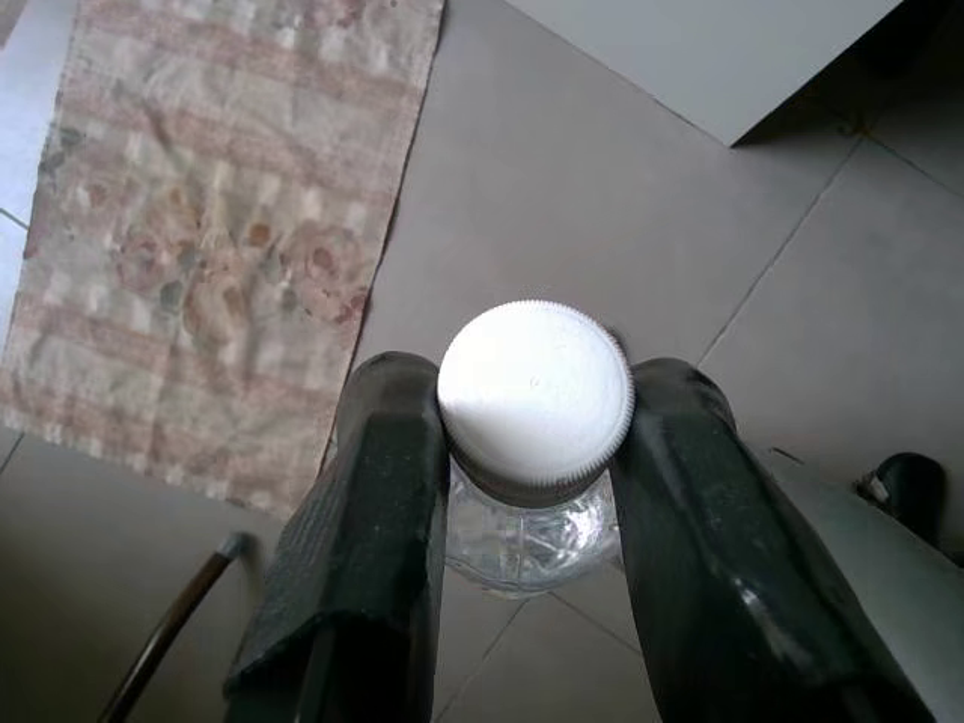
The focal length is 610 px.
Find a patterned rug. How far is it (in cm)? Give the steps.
Pixel: (211, 228)
Edge pixels: (38, 174), (376, 263)
Apparent span = √((376 - 38)² + (263 - 174)²) = 350 px
Actual span ≈ 39.8 cm
Depth = focal length × actual span / apparent span = 610 × 39.8 / 350 = 69.4 cm
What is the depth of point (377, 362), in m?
0.109
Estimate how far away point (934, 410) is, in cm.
61.7
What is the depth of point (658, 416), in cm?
7.5
